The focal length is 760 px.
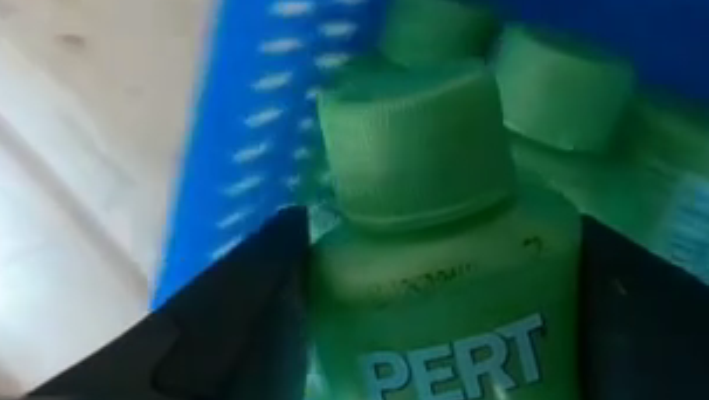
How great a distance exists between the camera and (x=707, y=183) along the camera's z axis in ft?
0.414

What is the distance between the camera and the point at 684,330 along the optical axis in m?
0.071

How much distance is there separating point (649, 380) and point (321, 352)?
0.127 feet

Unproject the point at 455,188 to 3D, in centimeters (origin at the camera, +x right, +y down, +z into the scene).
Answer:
(1.2, -0.2, 9.0)

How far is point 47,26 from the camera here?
0.194 meters

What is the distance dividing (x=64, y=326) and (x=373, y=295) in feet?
0.554

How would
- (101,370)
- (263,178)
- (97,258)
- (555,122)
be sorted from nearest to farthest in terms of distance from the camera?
(101,370), (555,122), (263,178), (97,258)

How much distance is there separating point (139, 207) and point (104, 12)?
0.173 feet

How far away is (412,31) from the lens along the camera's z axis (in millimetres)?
146

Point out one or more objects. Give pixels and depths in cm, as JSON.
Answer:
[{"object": "small green bottle", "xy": [443, 333], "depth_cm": 8.9}]

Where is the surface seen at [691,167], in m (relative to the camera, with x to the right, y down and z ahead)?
(0.057, -0.006, 0.126)

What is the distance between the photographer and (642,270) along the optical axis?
0.274 feet

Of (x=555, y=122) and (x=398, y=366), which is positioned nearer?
(x=398, y=366)

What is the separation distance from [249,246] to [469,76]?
34 mm

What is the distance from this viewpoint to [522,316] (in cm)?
8.9

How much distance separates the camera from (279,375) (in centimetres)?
7.4

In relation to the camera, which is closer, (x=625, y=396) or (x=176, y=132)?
(x=625, y=396)

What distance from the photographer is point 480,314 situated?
0.089 m
